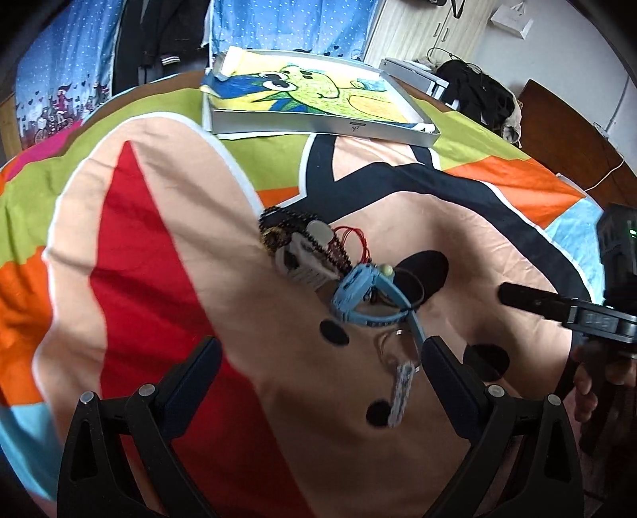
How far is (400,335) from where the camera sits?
0.709 ft

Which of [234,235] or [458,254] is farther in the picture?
[458,254]

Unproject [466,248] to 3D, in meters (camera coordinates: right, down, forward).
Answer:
(0.202, -0.028, 0.292)

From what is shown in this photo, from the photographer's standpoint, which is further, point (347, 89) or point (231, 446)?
point (347, 89)

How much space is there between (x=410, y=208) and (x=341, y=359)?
0.703 ft

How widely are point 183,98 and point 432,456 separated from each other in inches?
19.48

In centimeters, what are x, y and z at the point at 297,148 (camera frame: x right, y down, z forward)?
(-2.8, -14.7, 27.3)

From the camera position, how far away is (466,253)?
28.9 cm

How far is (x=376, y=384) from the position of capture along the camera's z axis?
175 millimetres

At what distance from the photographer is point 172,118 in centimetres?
22.0

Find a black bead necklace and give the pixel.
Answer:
(285, 221)

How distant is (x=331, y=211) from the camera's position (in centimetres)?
28.2

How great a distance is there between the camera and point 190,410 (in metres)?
0.072

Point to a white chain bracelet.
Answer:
(400, 393)

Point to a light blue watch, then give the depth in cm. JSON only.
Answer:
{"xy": [356, 289], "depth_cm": 21.4}

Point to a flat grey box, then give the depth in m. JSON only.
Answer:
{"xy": [319, 124], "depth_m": 0.265}

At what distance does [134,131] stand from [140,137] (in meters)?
0.017

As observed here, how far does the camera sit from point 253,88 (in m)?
0.292

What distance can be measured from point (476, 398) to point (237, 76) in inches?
18.84

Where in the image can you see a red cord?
[354,239]

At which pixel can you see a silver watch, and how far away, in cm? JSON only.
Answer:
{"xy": [305, 265], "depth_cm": 21.0}

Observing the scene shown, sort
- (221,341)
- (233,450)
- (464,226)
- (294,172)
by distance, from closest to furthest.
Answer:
(233,450) < (221,341) < (294,172) < (464,226)

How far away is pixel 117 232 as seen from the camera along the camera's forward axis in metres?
0.177
